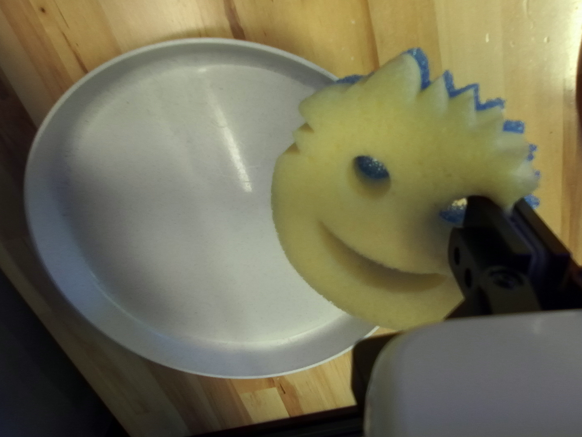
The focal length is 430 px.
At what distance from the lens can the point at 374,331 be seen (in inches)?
12.62

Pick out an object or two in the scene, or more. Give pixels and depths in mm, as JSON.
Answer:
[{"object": "blue-backed sponge", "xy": [410, 137], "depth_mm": 135}, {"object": "pale plate", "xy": [167, 203], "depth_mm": 295}]

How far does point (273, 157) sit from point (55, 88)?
0.434ft

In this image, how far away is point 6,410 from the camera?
0.424 metres

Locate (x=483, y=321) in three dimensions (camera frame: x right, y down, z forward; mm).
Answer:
(35, 19, 76)

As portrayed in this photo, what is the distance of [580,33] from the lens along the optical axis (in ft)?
0.770

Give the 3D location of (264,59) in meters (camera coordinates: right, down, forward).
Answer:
(-0.014, -0.088, 0.241)

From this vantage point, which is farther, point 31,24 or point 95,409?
point 95,409

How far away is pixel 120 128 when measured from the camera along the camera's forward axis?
0.270 m

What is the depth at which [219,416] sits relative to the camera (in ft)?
1.324

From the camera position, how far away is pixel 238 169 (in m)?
0.281

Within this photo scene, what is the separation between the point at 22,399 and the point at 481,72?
1.640 feet

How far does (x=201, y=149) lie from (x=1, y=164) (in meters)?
0.129

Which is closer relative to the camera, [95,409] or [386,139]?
[386,139]

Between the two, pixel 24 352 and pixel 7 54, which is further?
pixel 24 352

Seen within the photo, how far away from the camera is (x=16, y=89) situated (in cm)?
26.5

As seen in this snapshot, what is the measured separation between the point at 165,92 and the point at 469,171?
0.622ft

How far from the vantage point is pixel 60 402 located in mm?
481
